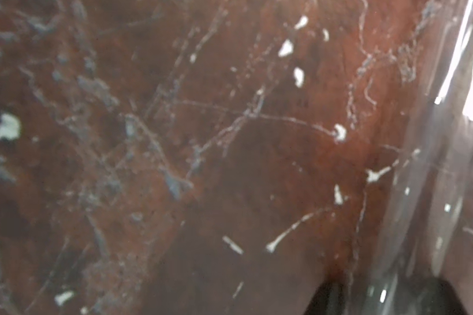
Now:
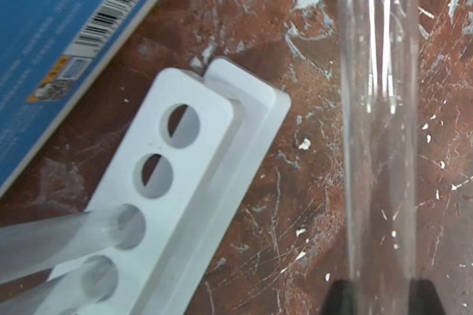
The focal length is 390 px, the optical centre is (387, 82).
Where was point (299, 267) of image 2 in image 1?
out of view
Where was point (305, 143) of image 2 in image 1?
[4, 126]
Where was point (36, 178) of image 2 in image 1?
out of view
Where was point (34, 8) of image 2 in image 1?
out of view
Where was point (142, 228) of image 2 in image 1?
out of view
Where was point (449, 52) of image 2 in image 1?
out of view
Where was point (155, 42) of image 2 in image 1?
out of view
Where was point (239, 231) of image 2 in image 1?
out of view
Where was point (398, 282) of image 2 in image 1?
moved
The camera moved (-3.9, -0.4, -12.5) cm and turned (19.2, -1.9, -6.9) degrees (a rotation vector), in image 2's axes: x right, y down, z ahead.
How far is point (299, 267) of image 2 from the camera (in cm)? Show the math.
Match in image 1: out of view, so can't triangulate
Estimated depth: about 20.2 cm
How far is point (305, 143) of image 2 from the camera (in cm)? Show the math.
Match in image 1: (4, 126)
Lens distortion: small
Without the rotation = (4, 126) rotated by (-19.2, 1.9, 6.9) degrees = (-10, 214)
Parallax in x = -10 - 305 = -315 px
Pixels from centre = -10 - 387 = -397 px
Depth = (focal length * move right - pixels from centre * move ahead) / parallax = (390 * (-3.9) - (-397) * (-12.5)) / (-315) = (-1521 - 4962.5) / (-315) = -6483.5 / (-315) = 20.6 cm
